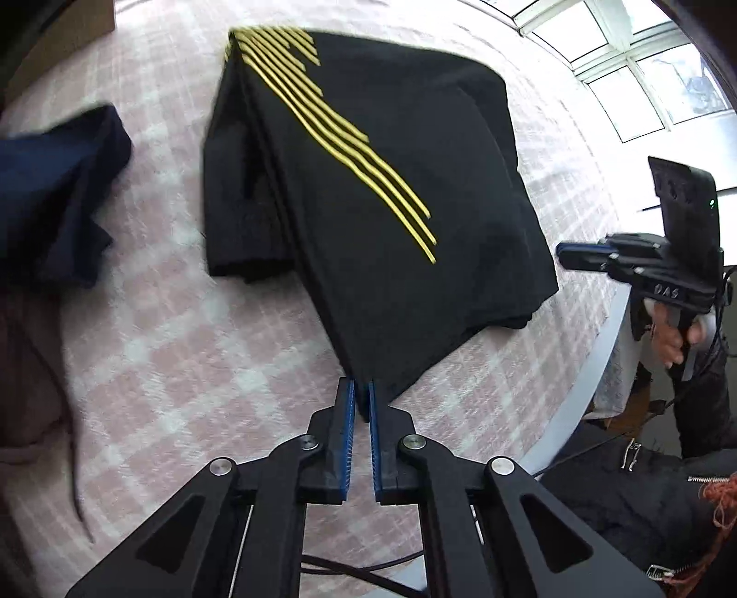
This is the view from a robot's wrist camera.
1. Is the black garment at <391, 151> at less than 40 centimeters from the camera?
yes
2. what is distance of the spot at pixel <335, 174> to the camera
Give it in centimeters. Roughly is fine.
13 centimeters
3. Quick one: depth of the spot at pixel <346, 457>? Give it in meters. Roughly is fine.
0.07 meters
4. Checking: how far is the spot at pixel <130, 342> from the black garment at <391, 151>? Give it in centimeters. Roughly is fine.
18 centimeters
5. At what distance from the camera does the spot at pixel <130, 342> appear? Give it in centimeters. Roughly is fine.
11 centimeters
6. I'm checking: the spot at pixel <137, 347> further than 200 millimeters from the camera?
no
